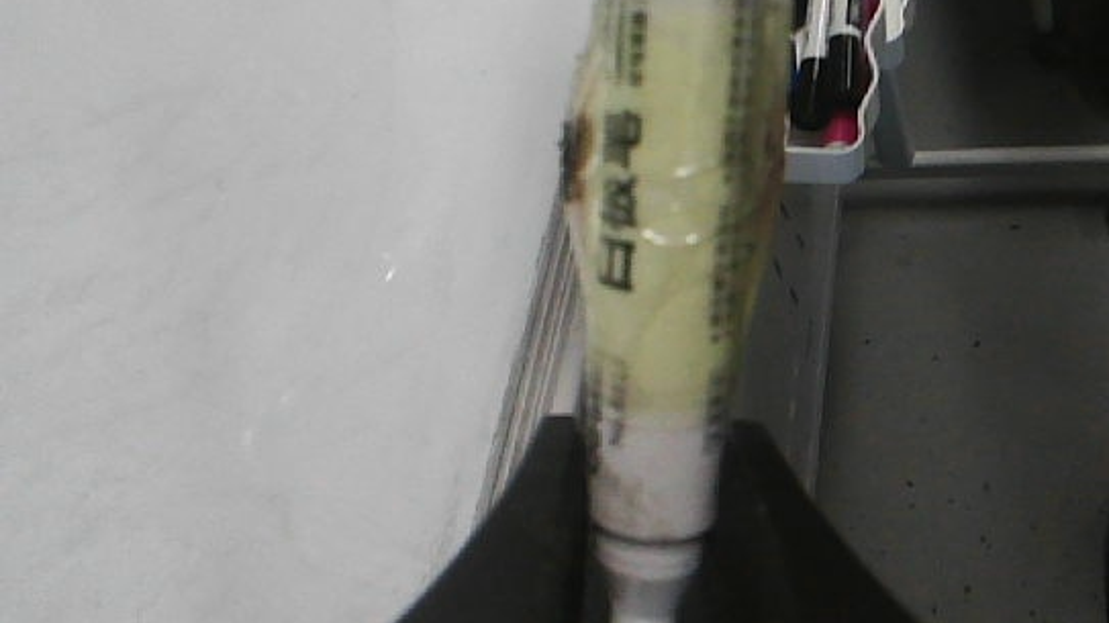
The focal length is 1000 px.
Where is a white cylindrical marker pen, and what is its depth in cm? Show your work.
Position in the image: (674, 148)
Edges: (569, 209), (771, 218)
Apparent span = √((771 - 569)² + (218 - 209)²) = 202 px
Actual span ≈ 1.9 cm
Depth = focal length · actual span / apparent span = 1000 · 1.9 / 202 = 9.4 cm
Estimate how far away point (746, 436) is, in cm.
10.8
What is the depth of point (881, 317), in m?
1.113
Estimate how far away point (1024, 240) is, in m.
1.105
